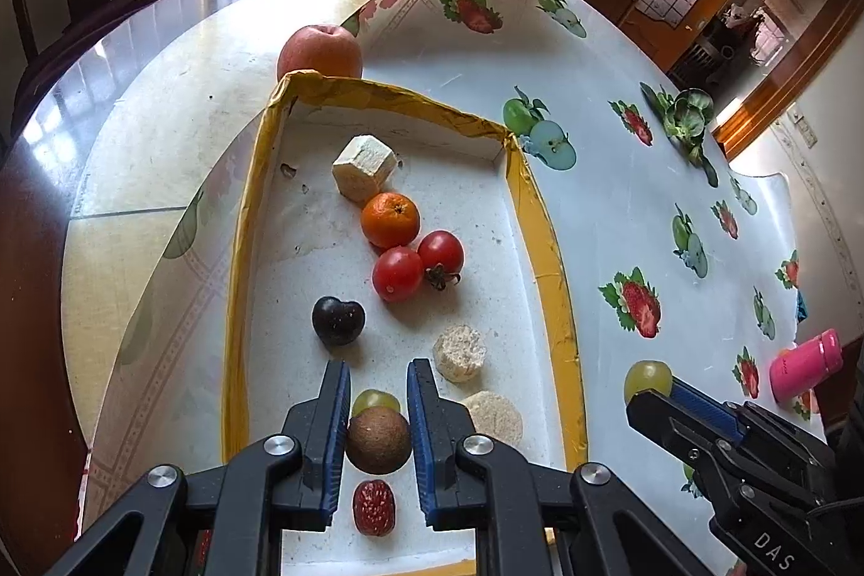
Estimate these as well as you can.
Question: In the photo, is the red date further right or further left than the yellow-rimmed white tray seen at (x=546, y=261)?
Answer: left

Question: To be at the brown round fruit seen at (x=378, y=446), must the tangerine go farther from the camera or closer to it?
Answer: closer

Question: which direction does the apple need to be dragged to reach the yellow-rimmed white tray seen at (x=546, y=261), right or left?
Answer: right

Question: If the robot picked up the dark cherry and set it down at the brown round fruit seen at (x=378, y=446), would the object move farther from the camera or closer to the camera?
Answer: closer

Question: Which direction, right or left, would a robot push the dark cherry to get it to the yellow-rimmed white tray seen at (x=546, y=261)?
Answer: right

